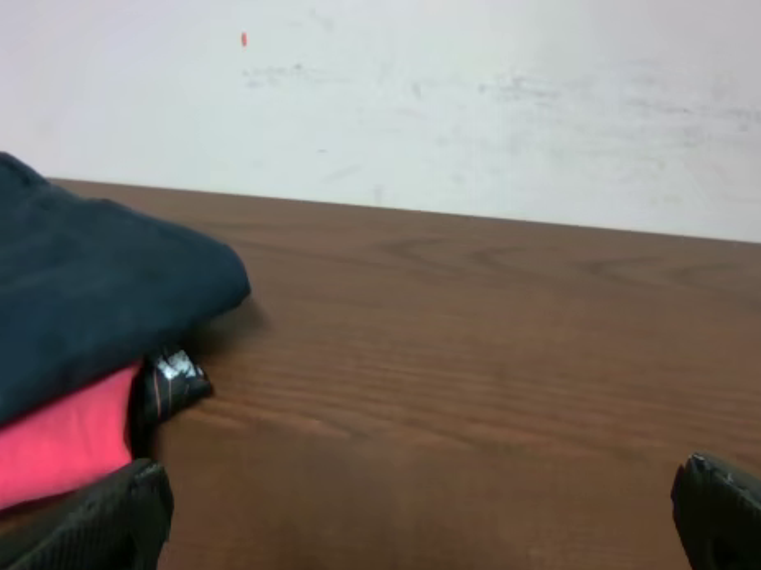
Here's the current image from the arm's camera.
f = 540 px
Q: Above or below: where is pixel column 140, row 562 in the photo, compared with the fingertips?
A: Below.
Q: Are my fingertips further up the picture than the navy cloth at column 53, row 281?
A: No.
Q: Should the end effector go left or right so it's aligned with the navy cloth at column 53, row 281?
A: Left.
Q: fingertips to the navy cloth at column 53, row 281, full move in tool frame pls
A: Left: 0.200 m, then down: 0.046 m, then forward: 0.188 m.
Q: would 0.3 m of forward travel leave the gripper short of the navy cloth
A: No.
